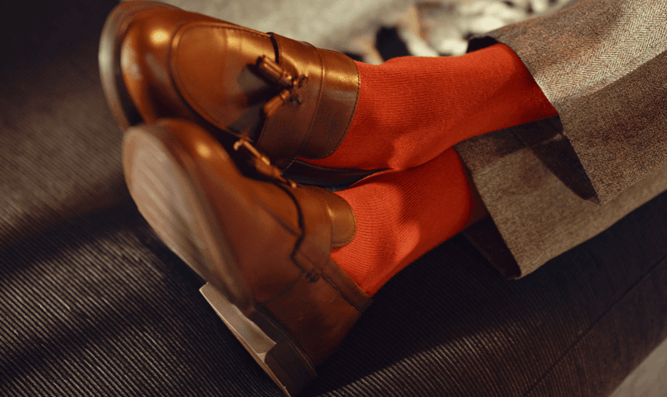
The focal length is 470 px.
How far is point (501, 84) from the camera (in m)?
0.466
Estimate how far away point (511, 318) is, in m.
0.466
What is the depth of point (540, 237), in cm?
48.6
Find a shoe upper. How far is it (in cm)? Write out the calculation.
Location: (275, 242)
Opposite edges: (172, 119), (344, 336)
Apparent size = √((344 − 172)² + (336 − 119)²) = 277 px
Actual size ≈ 20.7 cm
Distance = focal length × actual size ÷ apparent size = 470 × 20.7 ÷ 277 = 35.1 cm
